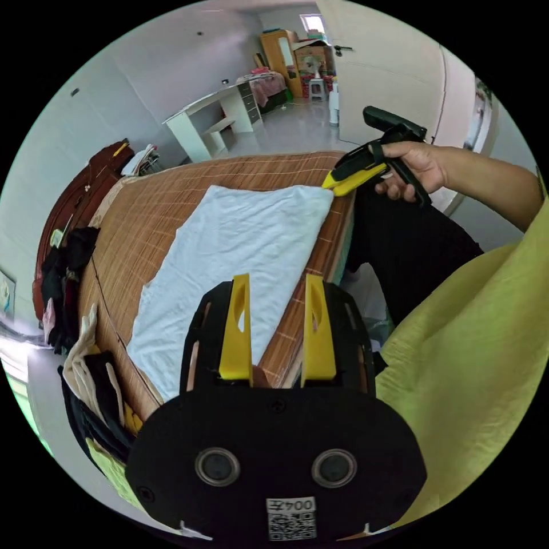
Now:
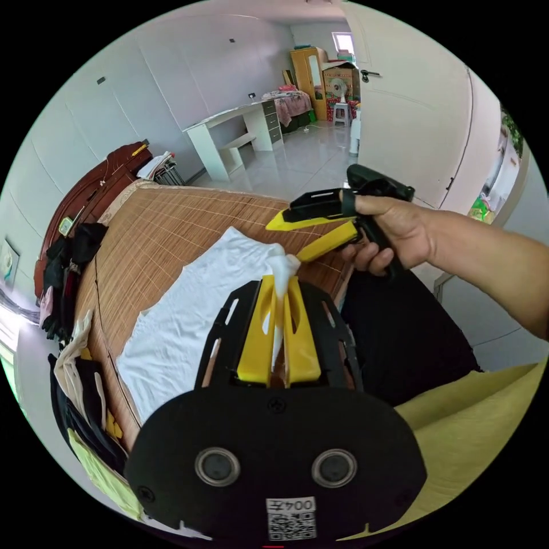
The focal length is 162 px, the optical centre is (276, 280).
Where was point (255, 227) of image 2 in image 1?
[257, 178]
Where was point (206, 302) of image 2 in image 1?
[222, 242]
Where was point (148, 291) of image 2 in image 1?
[156, 258]
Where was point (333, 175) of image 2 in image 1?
[317, 146]
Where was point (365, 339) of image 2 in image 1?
[381, 249]
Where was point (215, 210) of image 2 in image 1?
[214, 173]
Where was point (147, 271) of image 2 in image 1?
[151, 242]
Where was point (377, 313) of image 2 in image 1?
[385, 223]
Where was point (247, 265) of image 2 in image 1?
[259, 202]
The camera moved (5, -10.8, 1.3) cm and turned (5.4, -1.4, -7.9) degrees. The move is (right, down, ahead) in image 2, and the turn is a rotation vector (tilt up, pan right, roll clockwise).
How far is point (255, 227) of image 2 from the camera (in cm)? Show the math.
Same point in image 1: (257, 178)
Lens distortion: too large to triangulate
Depth ≈ 40.0 cm
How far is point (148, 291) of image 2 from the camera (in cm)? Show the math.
Same point in image 1: (156, 258)
Lens distortion: too large to triangulate
Depth ≈ 39.7 cm
